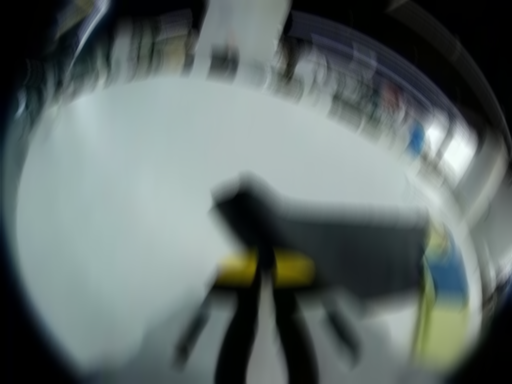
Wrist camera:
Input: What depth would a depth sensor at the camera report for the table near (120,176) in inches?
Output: 5.7 inches.
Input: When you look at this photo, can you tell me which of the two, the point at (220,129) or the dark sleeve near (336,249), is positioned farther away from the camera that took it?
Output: The point at (220,129).
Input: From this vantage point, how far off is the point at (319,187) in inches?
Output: 8.9 inches.
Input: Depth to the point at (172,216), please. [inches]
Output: 5.4 inches.
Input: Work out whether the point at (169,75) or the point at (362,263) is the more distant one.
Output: The point at (169,75).
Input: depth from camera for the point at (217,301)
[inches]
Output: 2.4 inches.
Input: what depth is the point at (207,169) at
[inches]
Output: 7.7 inches.
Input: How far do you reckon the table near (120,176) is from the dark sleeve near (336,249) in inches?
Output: 9.9 inches.
